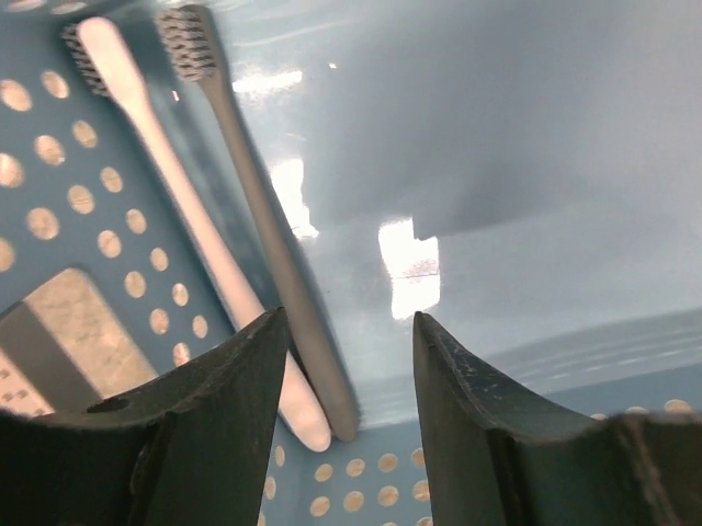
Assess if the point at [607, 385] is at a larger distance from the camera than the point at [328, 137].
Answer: Yes.
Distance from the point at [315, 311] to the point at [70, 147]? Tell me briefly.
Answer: The point at [315, 311] lies at a distance from the point at [70, 147] of about 0.10 m.
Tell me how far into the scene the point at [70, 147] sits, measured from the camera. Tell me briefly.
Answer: The camera sees the point at [70, 147] at a depth of 0.14 m.
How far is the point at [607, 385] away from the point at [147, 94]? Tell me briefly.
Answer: The straight-line distance between the point at [607, 385] and the point at [147, 94] is 0.21 m.
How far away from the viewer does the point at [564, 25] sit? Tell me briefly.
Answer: Along the camera's viewing axis, the point at [564, 25] is 0.13 m out.
